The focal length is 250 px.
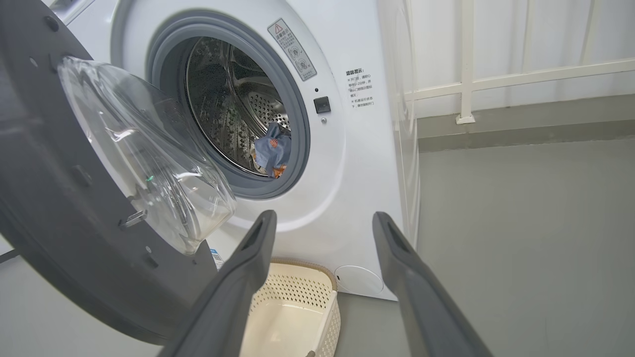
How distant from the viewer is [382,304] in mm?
519

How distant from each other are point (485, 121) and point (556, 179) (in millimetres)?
365

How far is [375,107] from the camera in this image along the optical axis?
0.304 m

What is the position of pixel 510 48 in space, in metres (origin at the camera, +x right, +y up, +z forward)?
(0.701, 0.477, 0.850)

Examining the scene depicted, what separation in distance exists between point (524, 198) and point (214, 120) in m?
0.855

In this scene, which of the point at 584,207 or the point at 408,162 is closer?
the point at 408,162

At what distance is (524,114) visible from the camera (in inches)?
36.83

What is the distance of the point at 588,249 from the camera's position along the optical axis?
1.586 feet

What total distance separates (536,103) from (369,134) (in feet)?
3.516

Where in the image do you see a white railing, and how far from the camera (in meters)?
(466, 74), 0.892 meters

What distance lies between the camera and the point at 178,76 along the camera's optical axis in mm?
447

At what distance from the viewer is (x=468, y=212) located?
2.240 feet

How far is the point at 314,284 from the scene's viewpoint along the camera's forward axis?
0.520m

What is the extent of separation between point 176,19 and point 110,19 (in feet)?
0.386

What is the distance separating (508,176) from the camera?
76.8cm

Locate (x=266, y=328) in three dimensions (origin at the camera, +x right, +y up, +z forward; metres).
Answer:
(-0.121, -0.355, 0.566)

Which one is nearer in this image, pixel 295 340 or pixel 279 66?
pixel 279 66

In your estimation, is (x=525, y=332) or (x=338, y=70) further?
(x=525, y=332)
